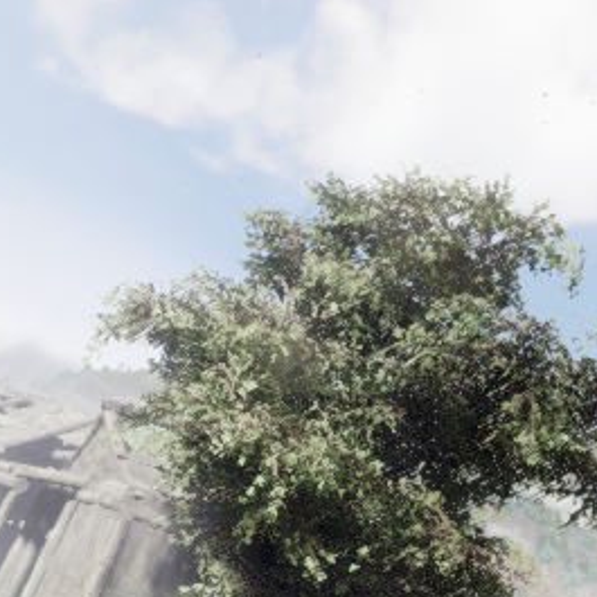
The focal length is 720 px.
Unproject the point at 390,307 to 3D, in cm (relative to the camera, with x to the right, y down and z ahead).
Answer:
(176, 32, 1470)

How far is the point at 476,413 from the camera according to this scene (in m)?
14.1

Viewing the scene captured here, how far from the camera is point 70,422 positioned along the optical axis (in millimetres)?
33638

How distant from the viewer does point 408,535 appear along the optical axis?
11.2 meters

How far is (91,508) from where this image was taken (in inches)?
852

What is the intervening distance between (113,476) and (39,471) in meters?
3.09

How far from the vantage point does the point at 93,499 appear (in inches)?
845

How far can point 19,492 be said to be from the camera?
2245cm

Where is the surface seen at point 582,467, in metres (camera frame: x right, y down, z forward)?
(6.00, 3.74, 15.65)

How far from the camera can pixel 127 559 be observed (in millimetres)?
19249

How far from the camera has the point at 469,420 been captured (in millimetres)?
13781

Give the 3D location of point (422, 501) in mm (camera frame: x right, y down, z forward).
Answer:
(1877, 3172, 10898)

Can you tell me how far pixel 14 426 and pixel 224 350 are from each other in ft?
75.0

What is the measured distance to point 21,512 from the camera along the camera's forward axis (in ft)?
103
